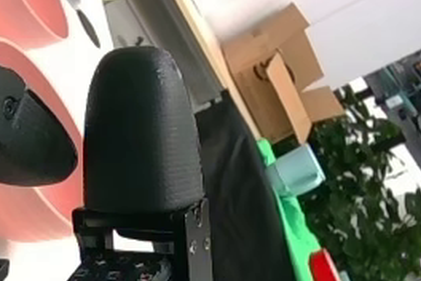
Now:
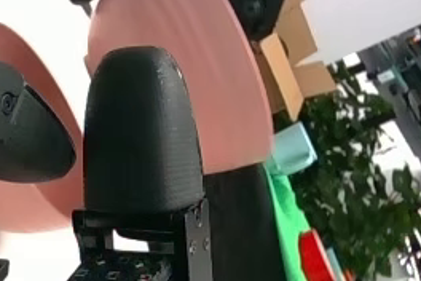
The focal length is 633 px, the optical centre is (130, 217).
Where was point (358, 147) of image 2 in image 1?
[368, 172]
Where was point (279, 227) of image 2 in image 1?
[290, 247]
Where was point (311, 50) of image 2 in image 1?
[317, 75]
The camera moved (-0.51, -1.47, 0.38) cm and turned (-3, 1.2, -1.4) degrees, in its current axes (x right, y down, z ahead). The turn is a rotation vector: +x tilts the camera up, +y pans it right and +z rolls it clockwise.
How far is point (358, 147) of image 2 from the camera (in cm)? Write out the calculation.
In image 1: (368, 172)
Lens distortion: small
With the camera's turn undone = (368, 172) rotated by (3, -1.2, 1.4) degrees = (356, 145)
Disparity in x = 356 - 358 = -2 px, too small to triangulate
Depth ≈ 346.7 cm
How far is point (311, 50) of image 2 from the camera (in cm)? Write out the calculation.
In image 1: (317, 75)
Lens distortion: small
With the camera's turn undone = (317, 75) rotated by (3, -1.2, 1.4) degrees = (309, 45)
Disparity in y = 45 - 50 = -5 px, too small to triangulate
Depth ≈ 239.1 cm
